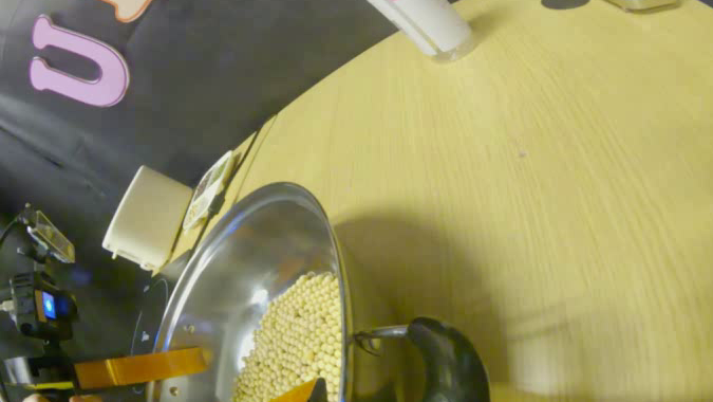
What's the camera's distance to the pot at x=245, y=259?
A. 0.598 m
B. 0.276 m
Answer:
B
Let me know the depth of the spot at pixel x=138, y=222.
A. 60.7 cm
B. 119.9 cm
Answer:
A
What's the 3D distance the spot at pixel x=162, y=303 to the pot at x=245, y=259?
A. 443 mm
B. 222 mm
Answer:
B
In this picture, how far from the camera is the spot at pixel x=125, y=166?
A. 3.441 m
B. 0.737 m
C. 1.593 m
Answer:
B
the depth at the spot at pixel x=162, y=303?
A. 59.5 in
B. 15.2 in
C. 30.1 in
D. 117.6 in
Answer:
B
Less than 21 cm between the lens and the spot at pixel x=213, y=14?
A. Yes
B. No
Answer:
B
